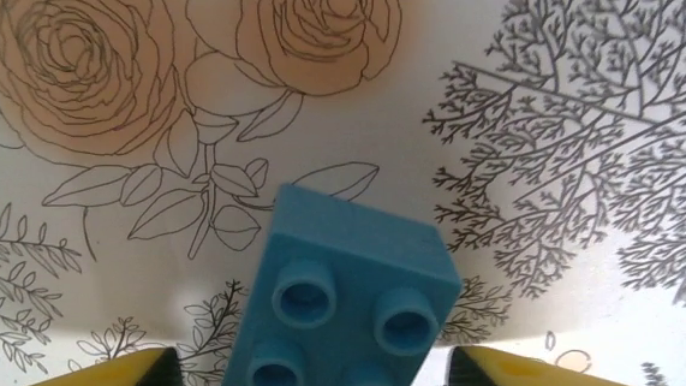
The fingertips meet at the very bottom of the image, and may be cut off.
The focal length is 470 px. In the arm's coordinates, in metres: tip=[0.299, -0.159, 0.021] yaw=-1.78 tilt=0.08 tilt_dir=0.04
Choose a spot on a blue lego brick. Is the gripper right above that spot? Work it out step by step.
Blue lego brick: pixel (338, 330)
Spot straight below the gripper: (314, 369)
Gap right in the image: about 0.004 m
Gap up in the image: about 0.018 m
Image right, in the arm's axes = (cos(yaw), sin(yaw)) = (cos(-1.78), sin(-1.78)) = (-0.208, -0.978)
Image up, in the arm's axes = (-sin(yaw), cos(yaw)) = (0.978, -0.208)
Move = gap right * image right + gap up * image up = 0.004 * (-0.208, -0.978) + 0.018 * (0.978, -0.208) = (0.017, -0.008) m
New position = tip + move = (0.299, -0.159) + (0.017, -0.008) = (0.316, -0.167) m
Distance to move = sqrt(0.017^2 + (-0.008)^2) = 0.019 m
Lined up (within 0.02 m)? 0.019 < 0.02, so yes
